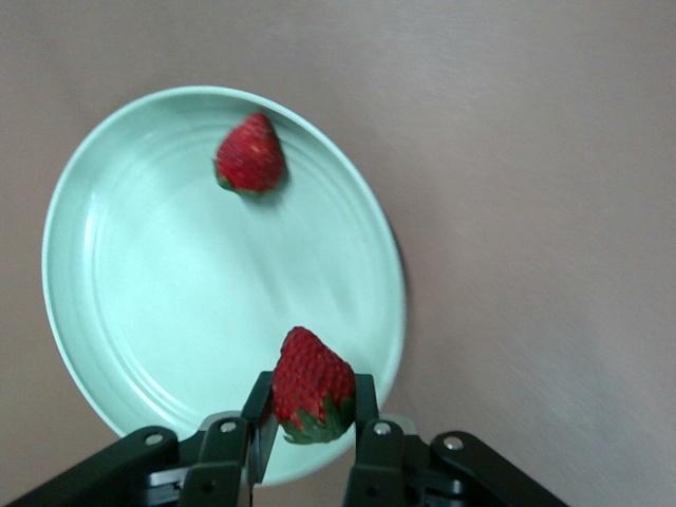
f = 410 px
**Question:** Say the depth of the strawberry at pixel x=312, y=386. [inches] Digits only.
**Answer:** 5.3

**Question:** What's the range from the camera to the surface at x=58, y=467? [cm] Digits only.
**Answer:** 28.4

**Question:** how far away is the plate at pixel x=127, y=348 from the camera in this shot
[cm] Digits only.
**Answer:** 24.0

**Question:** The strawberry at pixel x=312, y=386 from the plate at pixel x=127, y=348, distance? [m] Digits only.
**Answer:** 0.157

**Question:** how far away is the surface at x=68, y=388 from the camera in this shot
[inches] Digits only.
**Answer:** 10.6

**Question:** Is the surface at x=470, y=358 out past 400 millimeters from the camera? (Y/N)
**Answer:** N

